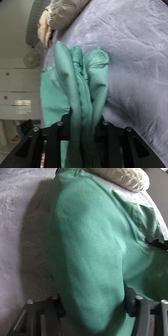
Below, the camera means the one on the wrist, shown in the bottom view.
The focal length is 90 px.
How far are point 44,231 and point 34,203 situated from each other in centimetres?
7.2

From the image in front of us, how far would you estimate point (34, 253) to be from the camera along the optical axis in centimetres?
12.0

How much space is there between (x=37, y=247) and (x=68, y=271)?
8.1 centimetres

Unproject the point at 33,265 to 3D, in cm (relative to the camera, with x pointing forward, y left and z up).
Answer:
(11.5, 7.6, -1.8)

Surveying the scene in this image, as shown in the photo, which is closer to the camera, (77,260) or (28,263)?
(77,260)

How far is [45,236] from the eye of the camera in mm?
132

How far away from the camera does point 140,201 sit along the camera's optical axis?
0.275 m

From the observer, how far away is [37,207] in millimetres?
139

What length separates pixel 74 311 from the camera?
0.224ft

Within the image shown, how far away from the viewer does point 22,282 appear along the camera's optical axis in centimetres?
10.2

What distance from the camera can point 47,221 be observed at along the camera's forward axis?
13.9cm

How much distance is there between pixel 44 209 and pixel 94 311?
17.5 centimetres

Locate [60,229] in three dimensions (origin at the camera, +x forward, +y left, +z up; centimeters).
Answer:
(7.9, 2.3, 2.1)

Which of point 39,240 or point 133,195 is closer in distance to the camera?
point 39,240

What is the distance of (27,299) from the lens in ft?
0.320

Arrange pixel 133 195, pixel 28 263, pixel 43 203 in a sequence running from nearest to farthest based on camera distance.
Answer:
1. pixel 28 263
2. pixel 43 203
3. pixel 133 195

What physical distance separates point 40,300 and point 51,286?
0.028 metres

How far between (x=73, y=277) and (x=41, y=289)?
7.2 cm

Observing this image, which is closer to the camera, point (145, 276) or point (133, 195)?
point (145, 276)

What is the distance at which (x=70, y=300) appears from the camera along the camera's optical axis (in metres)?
0.070

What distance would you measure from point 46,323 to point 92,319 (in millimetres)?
41

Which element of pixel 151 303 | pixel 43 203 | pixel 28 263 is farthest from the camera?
pixel 43 203

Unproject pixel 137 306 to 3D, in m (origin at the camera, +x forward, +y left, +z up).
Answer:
(0.063, -0.049, -0.053)
